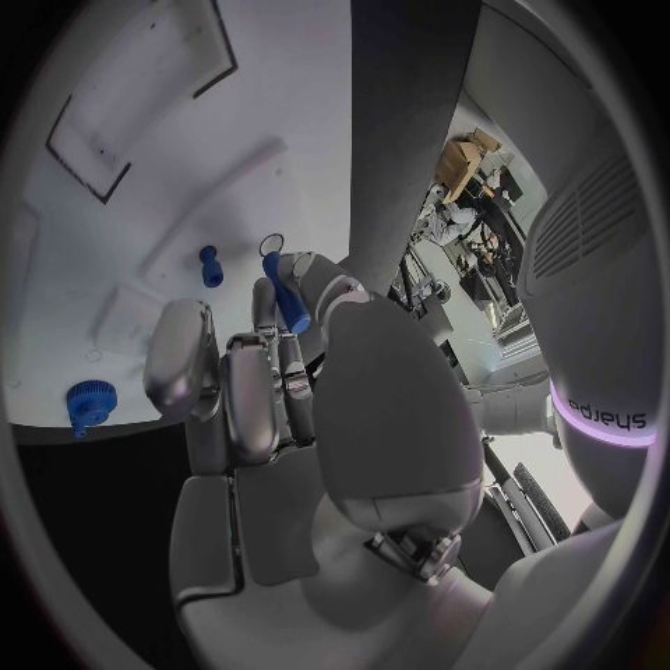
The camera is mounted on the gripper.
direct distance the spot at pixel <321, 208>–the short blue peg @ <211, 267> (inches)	4
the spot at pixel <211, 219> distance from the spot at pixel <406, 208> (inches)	10
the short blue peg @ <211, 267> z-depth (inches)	4
